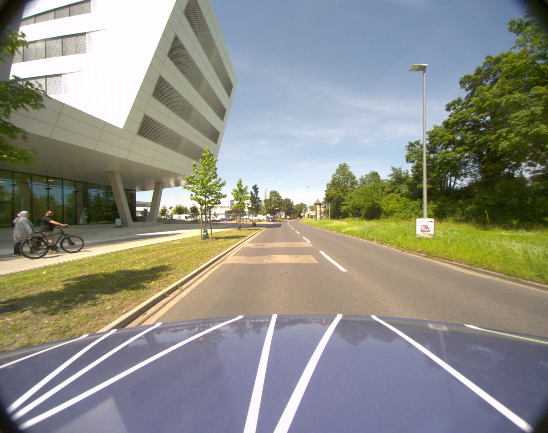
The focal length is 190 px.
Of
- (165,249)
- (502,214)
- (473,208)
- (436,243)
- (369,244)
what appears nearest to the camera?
(436,243)

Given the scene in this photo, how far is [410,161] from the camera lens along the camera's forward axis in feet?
97.0

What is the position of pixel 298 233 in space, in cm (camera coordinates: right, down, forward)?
(200, 125, 1616)

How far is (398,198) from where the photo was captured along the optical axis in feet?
115

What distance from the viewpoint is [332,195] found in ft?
206

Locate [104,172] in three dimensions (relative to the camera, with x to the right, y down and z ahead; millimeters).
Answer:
(-20117, -5421, 22630)

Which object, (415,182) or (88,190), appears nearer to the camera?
(415,182)

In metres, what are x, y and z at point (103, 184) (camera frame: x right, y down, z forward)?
(-24.88, -4.97, 27.98)

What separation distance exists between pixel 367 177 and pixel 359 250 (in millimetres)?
50108

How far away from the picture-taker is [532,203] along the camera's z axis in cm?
1496

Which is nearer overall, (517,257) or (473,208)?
(517,257)

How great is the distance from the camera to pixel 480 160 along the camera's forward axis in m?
20.5

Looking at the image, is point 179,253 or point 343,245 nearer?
point 179,253

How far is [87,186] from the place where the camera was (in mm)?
32450

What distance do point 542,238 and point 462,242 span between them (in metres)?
5.84

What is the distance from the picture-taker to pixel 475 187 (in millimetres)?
23305

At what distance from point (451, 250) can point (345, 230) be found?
9760 mm

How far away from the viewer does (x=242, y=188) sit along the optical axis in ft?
66.4

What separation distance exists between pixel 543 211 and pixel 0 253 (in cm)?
3310

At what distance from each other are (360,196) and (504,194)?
73.0ft

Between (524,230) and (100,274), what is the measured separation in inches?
861

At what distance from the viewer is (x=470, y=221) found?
19518 millimetres

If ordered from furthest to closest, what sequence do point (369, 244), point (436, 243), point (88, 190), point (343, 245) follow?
point (88, 190) > point (369, 244) > point (343, 245) > point (436, 243)
